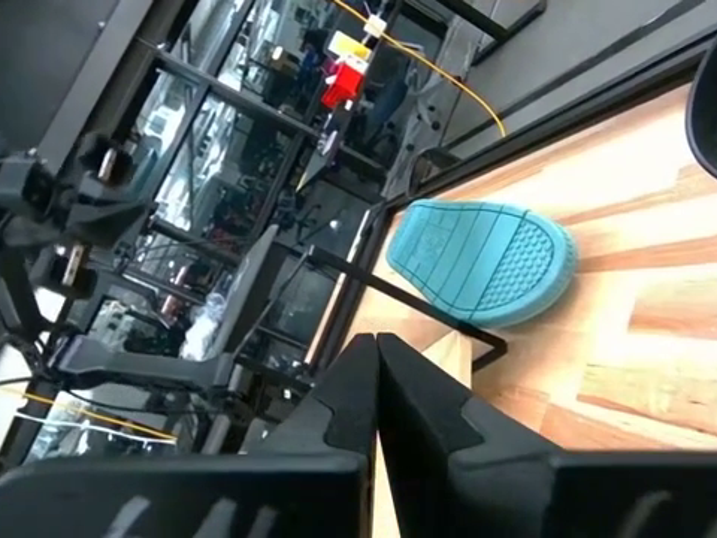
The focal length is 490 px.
What distance separates pixel (423, 239) from the camera? Tell me briefly.
Answer:
Around 19.2 inches.
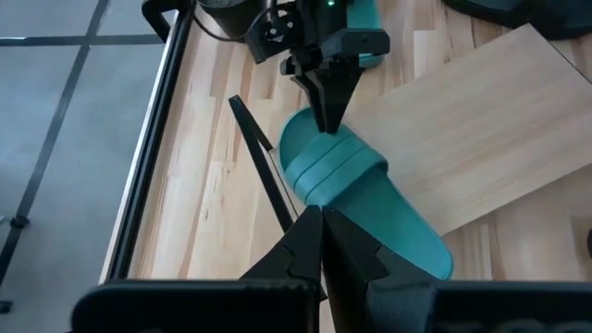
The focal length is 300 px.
What distance separates pixel (141, 40) from the camera? Tell me briefly.
Answer:
Around 71.5 inches.
